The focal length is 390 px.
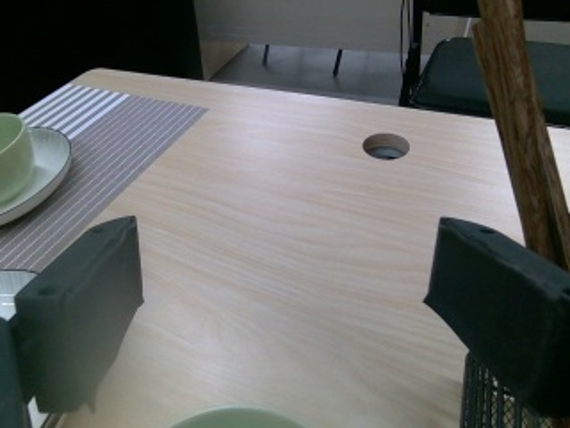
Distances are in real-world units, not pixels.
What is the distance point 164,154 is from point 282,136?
14.4 cm

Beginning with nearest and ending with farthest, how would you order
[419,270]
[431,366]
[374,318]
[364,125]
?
[431,366] → [374,318] → [419,270] → [364,125]

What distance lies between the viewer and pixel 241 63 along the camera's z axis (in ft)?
7.073

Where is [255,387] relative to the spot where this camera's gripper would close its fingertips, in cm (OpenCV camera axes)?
(-1.9, 11.2, 14.9)

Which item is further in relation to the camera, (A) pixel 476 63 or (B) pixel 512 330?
(A) pixel 476 63

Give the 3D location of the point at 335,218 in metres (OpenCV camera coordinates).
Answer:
(0.046, 0.004, 0.367)

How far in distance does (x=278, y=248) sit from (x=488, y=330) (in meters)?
0.267

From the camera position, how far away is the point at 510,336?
0.078 metres

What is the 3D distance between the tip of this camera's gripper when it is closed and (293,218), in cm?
25.8

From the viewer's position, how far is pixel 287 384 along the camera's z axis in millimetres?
262

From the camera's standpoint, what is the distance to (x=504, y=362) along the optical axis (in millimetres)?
80

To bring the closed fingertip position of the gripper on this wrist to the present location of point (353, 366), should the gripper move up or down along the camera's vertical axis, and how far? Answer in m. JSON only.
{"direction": "down", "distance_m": 0.098}

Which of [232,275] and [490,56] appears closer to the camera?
[490,56]

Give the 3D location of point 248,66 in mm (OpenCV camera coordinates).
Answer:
(-204, -810, 2114)

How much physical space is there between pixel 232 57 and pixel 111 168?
1.935m

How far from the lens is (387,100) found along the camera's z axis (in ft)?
5.742

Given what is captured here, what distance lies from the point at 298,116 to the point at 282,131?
36mm

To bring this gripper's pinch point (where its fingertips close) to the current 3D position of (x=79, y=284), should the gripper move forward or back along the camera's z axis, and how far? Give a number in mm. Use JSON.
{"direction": "back", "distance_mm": 47}

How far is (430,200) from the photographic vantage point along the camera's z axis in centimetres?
37.4

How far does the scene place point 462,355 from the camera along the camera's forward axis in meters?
0.270

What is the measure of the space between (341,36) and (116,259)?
1.661 metres

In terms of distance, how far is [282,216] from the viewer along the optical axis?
373 mm

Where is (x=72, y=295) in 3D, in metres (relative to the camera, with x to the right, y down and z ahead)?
(-0.036, 0.014, 0.063)

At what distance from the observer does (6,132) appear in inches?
16.70

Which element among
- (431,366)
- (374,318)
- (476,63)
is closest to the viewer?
(431,366)

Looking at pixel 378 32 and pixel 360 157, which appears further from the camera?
pixel 378 32

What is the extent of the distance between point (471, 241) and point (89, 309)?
0.080m
